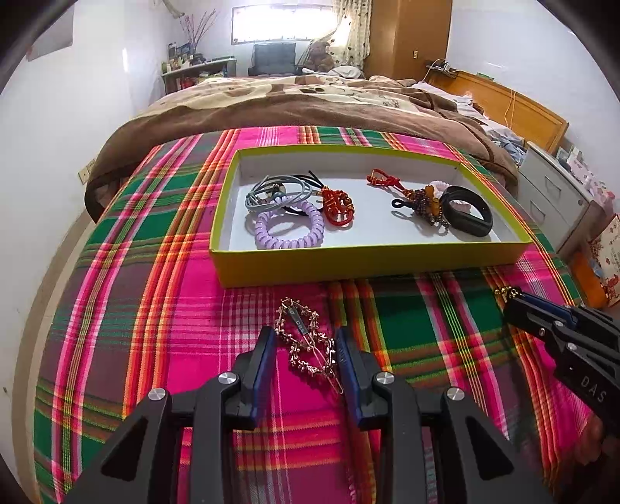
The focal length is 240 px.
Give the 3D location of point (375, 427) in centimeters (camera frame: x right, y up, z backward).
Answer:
(2.2, -5.2, -6.4)

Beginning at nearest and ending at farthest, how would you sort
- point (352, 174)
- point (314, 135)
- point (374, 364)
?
point (374, 364) < point (352, 174) < point (314, 135)

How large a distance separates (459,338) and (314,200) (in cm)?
16.6

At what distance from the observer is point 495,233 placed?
0.206 meters

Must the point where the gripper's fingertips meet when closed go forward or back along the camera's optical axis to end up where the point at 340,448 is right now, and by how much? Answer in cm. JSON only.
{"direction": "back", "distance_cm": 3.7}

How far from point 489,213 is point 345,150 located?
0.172 m

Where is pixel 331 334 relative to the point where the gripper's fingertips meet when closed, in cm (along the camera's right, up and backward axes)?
(1.4, -0.2, -0.3)

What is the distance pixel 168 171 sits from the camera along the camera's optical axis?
0.254 m

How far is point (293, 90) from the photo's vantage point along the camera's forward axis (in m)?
0.784

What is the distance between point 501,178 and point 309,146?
961 mm

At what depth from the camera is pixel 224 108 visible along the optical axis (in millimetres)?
583

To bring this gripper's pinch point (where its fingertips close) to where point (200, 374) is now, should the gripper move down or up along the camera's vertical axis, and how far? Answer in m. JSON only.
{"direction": "down", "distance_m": 0.022}

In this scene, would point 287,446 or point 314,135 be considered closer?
point 287,446

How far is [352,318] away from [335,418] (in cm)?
6.1

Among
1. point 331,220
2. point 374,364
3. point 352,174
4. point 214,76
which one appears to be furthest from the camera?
point 214,76

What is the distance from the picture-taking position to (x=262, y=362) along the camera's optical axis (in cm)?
8.8

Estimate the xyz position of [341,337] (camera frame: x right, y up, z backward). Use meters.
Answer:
(0.016, -0.031, -0.108)

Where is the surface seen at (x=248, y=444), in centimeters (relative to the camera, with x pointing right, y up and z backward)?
(-2.9, -8.6, -9.3)

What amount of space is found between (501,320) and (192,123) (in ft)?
2.626

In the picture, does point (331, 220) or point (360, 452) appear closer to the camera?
point (360, 452)

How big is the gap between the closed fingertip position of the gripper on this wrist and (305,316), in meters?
0.010

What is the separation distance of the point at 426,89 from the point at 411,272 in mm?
1990

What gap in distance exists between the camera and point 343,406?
108 millimetres

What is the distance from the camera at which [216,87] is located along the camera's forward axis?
2.675 feet

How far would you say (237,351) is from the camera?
0.125m

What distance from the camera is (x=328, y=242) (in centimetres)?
17.7

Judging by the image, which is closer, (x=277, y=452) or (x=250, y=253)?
(x=277, y=452)
